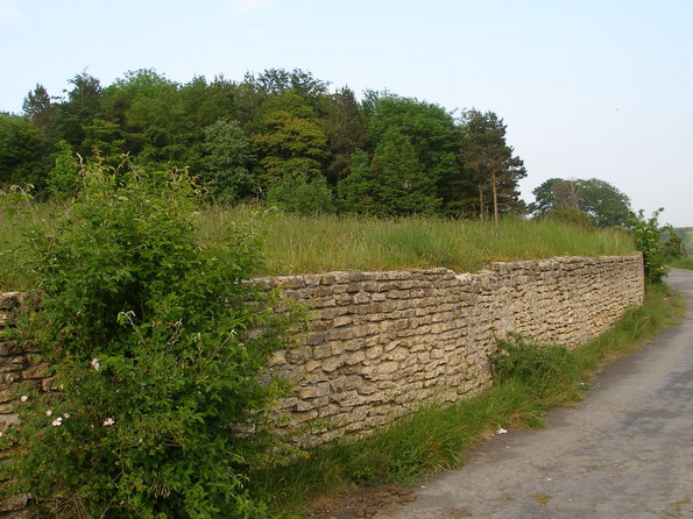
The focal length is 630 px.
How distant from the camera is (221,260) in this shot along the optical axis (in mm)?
4146

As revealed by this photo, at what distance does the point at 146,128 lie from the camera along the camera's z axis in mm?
40415

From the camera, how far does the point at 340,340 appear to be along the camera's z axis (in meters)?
6.03

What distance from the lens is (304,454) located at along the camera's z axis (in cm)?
449

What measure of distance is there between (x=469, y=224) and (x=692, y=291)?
64.4 ft

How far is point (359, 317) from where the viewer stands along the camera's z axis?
6267 mm

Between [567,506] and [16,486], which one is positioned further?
[567,506]

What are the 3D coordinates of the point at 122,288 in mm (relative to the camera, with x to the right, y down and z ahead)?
(-1372, 175, 3864)

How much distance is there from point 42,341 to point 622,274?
15515mm

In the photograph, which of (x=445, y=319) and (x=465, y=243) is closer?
(x=445, y=319)

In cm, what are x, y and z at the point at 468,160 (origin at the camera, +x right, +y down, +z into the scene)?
(994, -810, 5089)

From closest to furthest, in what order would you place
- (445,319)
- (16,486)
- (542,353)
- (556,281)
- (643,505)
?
(16,486)
(643,505)
(445,319)
(542,353)
(556,281)

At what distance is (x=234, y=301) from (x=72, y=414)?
3.92 ft

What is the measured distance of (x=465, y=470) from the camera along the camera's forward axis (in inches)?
238

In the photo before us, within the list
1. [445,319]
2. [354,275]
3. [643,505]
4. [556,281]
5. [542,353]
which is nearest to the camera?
[643,505]

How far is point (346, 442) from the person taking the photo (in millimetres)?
5868

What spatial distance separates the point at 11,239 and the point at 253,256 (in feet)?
7.29

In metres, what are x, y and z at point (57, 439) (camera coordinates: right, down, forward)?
(-1.63, 1.01, 3.56)

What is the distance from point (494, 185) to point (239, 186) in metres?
16.6

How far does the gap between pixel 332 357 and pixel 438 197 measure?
4396 centimetres

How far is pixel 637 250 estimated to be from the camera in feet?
72.6

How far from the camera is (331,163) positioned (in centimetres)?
4991

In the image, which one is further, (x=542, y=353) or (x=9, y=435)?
(x=542, y=353)
